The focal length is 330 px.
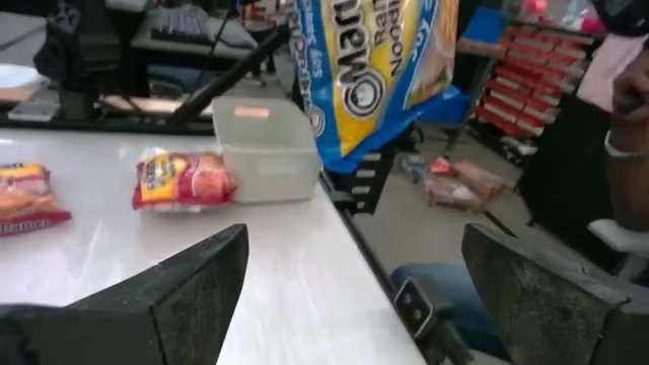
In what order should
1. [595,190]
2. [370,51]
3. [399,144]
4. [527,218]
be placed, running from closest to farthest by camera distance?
1. [370,51]
2. [399,144]
3. [595,190]
4. [527,218]

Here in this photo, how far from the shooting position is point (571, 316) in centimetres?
6.5

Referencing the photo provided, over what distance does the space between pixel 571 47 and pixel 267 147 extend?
298.2 cm

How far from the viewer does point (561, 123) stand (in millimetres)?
2023

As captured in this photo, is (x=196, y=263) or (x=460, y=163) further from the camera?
(x=460, y=163)

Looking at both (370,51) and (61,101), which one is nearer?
(370,51)

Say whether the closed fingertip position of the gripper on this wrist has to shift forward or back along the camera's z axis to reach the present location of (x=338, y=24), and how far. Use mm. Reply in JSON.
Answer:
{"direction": "forward", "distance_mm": 56}

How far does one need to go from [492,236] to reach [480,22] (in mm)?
2534

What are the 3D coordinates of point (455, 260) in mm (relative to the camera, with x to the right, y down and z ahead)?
(676, 389, 1715)

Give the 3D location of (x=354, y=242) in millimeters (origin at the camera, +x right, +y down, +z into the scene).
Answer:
(35, 72, 414)

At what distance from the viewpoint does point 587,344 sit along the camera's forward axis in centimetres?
6.2

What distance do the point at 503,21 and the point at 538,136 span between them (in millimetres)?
1198

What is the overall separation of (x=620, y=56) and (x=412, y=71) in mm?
2160

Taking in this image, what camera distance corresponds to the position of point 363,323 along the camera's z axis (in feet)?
1.023

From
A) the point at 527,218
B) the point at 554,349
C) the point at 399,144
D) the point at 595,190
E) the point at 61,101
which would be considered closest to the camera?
the point at 554,349

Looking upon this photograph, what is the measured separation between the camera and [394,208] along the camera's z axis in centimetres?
204.3

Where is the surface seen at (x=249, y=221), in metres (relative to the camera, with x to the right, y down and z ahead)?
(-0.096, 0.045, 0.412)

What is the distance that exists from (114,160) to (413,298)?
1.446 ft

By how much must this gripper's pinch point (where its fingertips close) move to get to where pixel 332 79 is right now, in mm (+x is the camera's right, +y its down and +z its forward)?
(-7, -77, 69)

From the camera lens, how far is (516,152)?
2992 millimetres

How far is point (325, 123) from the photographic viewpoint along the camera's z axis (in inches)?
7.57

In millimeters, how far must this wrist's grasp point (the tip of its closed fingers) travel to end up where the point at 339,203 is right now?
375

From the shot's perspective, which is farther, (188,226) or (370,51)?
(188,226)

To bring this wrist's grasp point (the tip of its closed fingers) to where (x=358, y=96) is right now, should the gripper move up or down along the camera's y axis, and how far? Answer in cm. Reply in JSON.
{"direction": "up", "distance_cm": 6.9}

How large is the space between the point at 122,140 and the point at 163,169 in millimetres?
185

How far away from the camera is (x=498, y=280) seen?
0.088 metres

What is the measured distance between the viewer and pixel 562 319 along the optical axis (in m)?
0.068
